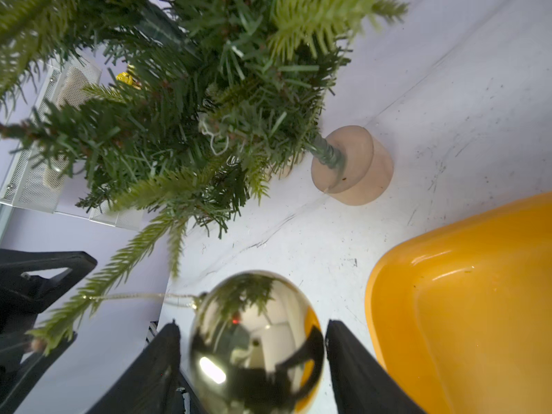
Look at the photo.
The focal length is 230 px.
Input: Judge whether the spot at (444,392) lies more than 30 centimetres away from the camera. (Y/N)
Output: N.
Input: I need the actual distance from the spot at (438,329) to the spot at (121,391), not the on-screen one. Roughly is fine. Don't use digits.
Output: Twenty-four centimetres.
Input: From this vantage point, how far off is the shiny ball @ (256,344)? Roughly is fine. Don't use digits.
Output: Eight centimetres.
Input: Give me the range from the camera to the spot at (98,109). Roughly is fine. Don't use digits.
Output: Ten centimetres.
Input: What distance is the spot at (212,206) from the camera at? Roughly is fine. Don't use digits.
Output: Fifteen centimetres.
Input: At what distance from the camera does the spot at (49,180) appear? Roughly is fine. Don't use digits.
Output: Forty-one centimetres.
